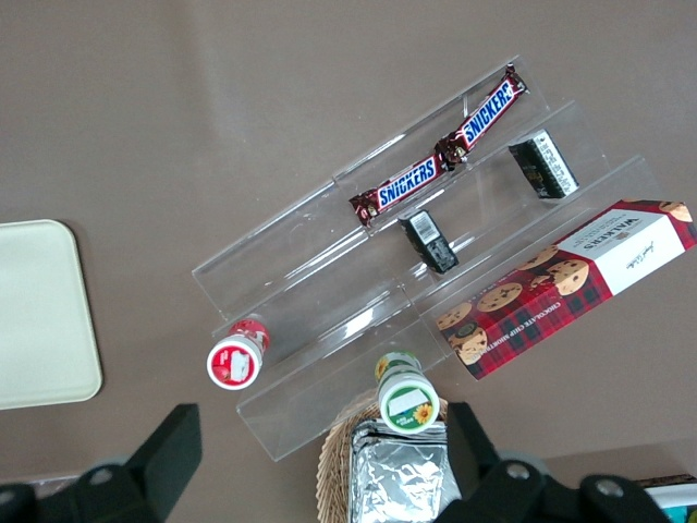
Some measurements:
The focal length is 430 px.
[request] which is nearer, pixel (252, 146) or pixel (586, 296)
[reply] pixel (586, 296)
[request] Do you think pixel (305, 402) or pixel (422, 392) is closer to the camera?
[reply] pixel (422, 392)
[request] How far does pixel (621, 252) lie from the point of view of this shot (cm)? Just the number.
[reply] 37.8
